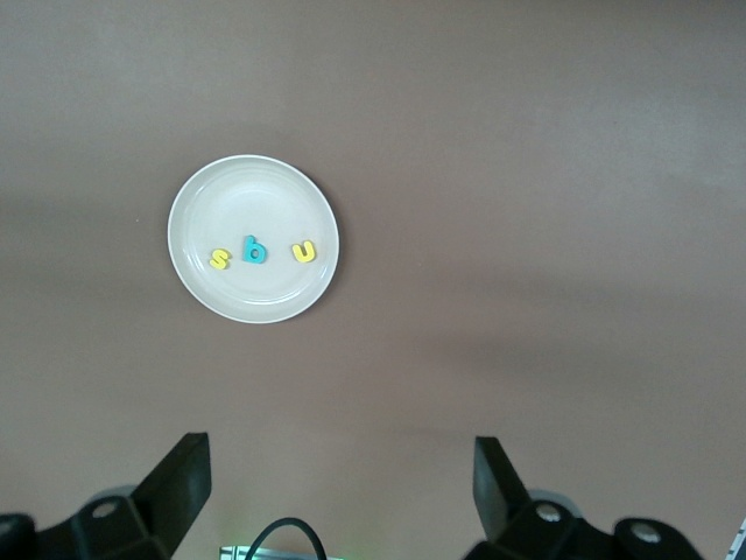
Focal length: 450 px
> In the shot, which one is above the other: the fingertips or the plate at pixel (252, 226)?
The plate at pixel (252, 226).
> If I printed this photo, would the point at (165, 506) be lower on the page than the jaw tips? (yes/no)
Yes.
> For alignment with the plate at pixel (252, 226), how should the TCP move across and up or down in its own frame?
Left 5.3 in / up 3.2 in.
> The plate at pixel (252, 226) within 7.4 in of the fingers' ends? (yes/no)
No.
